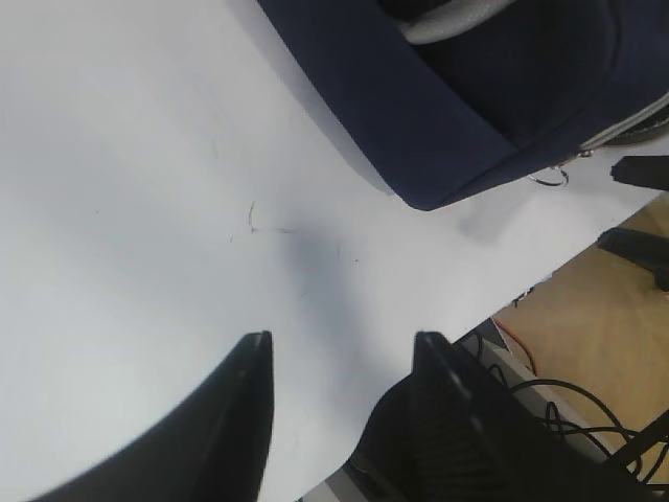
Which is closer: the spot at column 337, row 465, the spot at column 522, row 441? Answer in a sentence.
Looking at the spot at column 337, row 465 and the spot at column 522, row 441, the camera sits closer to the spot at column 522, row 441.

From this vantage point, how far off is the spot at column 204, row 161? Answer in a sentence.
In camera coordinates, the spot at column 204, row 161 has a depth of 33.8 centimetres.

If I'm looking through this camera, how far away is the spot at column 551, row 245? Answer in a sentence.
The distance from the camera to the spot at column 551, row 245 is 40.6 centimetres.

Quick sanity check: the spot at column 621, row 303 more than 60 centimetres out from the camera?
Yep.

